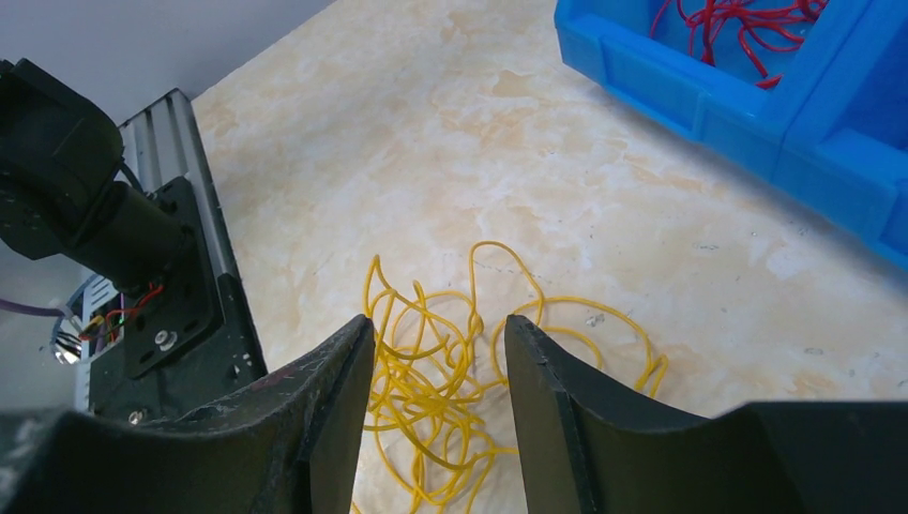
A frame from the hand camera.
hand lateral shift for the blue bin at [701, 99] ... right 11.5 cm
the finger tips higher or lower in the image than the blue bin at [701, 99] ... lower
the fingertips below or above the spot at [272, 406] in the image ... above
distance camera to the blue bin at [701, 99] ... 20.6 cm
